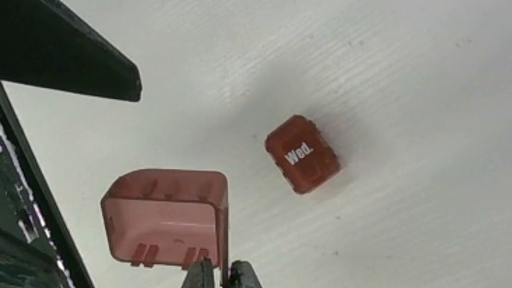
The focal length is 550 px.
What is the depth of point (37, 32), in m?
0.18
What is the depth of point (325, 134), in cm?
31.7
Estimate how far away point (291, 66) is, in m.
0.32
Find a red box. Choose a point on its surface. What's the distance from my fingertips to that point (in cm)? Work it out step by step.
Where the fingertips would meet: pixel (225, 271), depth ≈ 14.9 cm
Red box: pixel (298, 148), depth ≈ 30.0 cm
Forward = object depth − fingertip depth = 30.0 − 14.9 = 15.1 cm
Right of the fingertips ≈ 3.8 cm
Down from the fingertips ≈ -5.0 cm
Total distance = √(forward² + right² + down²) = √(15.1² + 3.8² + (-5.0)²) = 16.4 cm
